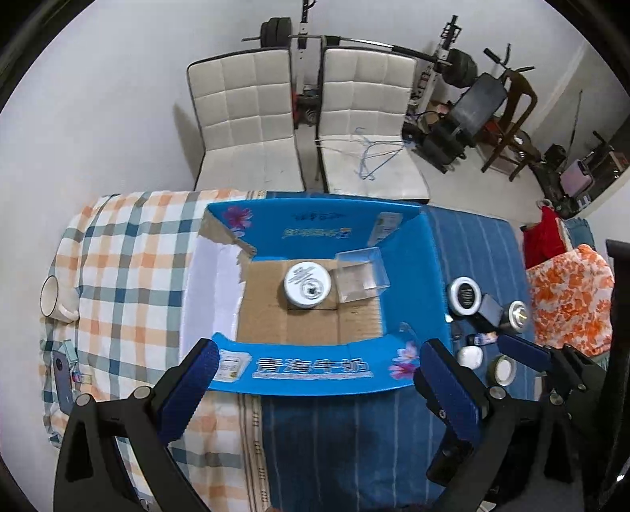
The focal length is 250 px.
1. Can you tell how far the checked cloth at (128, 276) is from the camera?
381 mm.
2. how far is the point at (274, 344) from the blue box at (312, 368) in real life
82 mm.
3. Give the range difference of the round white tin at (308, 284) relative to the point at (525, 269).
-77 mm.
